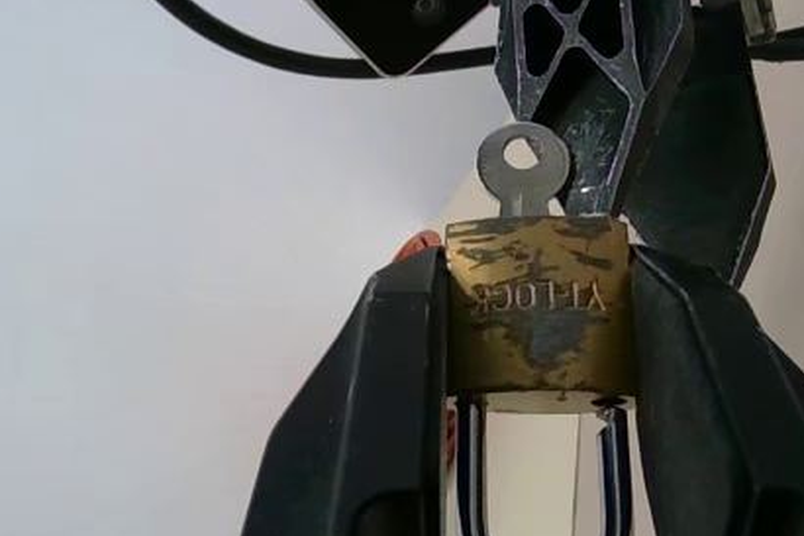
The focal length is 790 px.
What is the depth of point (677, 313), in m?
0.08
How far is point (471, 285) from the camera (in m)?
0.09
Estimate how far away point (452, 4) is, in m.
0.20
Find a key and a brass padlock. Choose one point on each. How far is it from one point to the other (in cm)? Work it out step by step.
Key: pixel (524, 167), depth ≈ 10.4 cm
Brass padlock: pixel (542, 321), depth ≈ 9.1 cm
Offset in the image plane ≈ 1.9 cm
Depth offset = 10.4 - 9.1 = 1.3 cm
Straight-line distance = √(offset in the image plane² + depth offset²) = √(1.9² + 1.3²) = 2.3 cm
